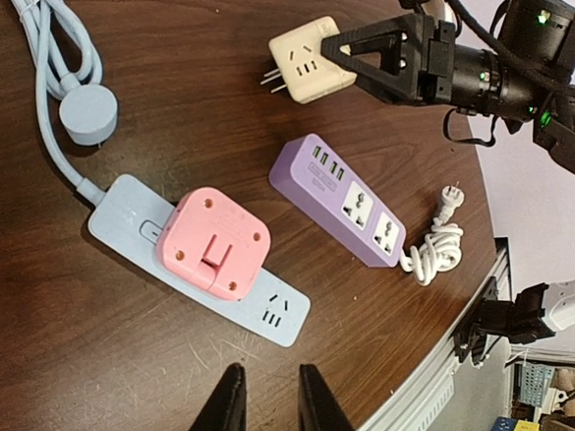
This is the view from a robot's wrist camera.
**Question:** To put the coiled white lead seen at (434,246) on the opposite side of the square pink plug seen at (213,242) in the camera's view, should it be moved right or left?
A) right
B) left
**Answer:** B

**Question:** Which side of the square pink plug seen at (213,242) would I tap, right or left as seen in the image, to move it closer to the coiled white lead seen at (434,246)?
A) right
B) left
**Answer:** B

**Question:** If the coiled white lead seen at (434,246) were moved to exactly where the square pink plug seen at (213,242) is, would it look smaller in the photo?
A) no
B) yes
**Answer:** A

